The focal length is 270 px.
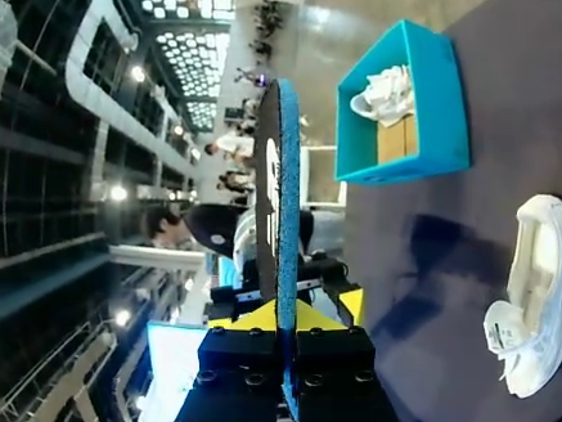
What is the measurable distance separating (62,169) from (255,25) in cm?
602.8

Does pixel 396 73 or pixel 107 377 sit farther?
pixel 107 377

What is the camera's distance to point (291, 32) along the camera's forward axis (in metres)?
5.627

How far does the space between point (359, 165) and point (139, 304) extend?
8.239m

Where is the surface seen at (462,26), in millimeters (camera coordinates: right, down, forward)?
(386, -392, 379)

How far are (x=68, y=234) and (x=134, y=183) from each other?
2699mm

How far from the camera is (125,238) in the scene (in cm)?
672.5

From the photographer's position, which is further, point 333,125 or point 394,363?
point 333,125

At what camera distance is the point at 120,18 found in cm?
451.9

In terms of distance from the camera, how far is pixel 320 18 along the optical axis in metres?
3.783

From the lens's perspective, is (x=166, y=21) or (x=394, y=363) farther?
(x=166, y=21)

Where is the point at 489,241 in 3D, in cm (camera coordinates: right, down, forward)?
(36.1, 5.6, 36.8)

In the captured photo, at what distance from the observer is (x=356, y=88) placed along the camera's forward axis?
0.718m

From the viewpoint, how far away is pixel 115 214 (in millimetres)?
6285

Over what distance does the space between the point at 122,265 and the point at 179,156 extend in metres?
3.622

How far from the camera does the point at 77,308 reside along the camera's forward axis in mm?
4624

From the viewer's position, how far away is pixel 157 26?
19.089 ft
